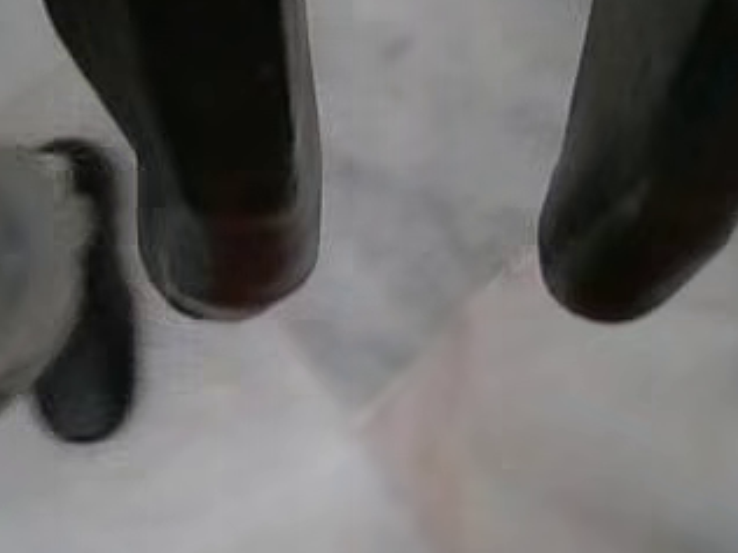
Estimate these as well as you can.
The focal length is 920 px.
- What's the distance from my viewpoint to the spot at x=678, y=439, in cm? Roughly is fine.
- 63 centimeters
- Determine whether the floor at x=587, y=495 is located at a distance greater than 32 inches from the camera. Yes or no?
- No
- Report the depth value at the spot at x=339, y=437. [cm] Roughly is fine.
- 61 centimeters
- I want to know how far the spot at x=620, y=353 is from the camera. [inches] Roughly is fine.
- 25 inches
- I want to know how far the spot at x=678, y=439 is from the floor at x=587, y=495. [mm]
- 74 millimeters
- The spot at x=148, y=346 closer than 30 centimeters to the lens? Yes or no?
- No
